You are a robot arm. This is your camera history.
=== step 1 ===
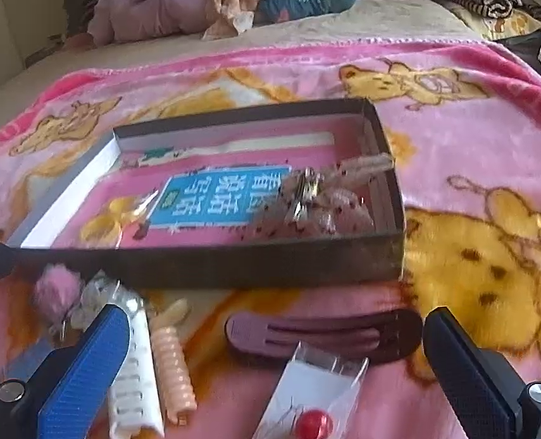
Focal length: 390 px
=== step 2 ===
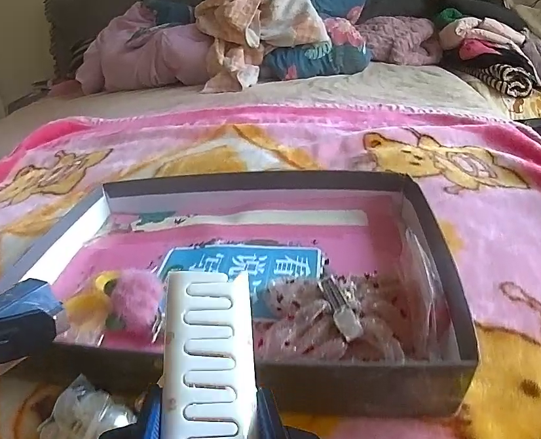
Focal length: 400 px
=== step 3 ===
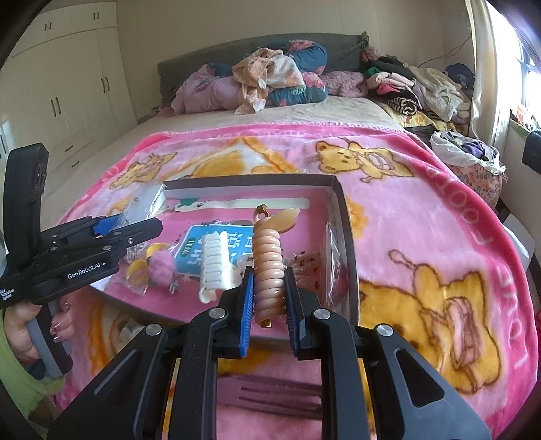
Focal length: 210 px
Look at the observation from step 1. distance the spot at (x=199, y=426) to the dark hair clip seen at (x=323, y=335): 9 cm.
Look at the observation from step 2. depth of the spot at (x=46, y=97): 178 cm.
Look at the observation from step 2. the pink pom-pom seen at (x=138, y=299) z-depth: 23 cm.
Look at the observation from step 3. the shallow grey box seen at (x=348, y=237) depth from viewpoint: 20 cm.
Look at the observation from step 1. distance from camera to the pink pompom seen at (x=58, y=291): 23 cm.
